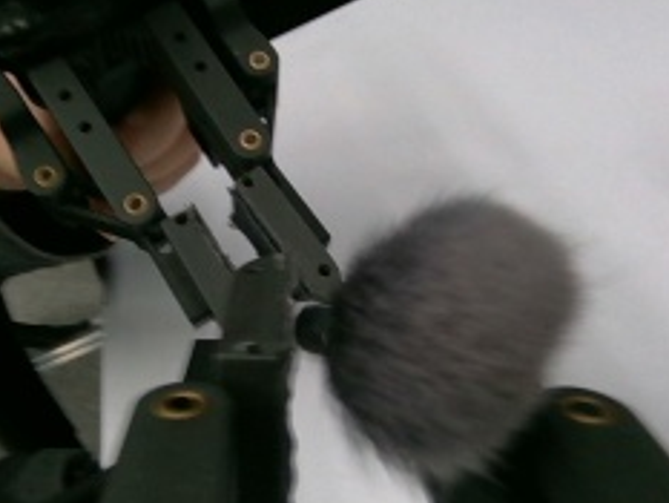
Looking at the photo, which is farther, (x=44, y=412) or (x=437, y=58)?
(x=44, y=412)

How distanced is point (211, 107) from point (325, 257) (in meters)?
0.050

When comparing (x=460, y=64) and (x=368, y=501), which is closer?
(x=368, y=501)

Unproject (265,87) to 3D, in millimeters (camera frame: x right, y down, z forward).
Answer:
(-19, -44, 168)

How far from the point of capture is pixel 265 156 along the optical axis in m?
0.158

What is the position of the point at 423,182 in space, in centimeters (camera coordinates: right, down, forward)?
(4.5, -3.5, 32.2)

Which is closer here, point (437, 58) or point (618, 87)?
point (618, 87)

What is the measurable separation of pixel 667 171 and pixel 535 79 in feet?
0.325

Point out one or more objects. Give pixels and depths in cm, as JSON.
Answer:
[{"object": "grey bristles", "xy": [452, 331], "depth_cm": 7.1}]

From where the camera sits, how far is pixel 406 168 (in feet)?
1.100

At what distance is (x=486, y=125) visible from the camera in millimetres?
336

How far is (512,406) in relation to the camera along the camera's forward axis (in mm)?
69

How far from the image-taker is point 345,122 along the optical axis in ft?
1.259

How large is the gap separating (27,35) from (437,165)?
21.7cm

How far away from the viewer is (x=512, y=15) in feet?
1.299

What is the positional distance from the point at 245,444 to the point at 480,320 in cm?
3.2

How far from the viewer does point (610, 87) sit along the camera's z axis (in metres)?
0.321

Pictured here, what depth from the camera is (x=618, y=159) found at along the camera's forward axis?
28.8 centimetres
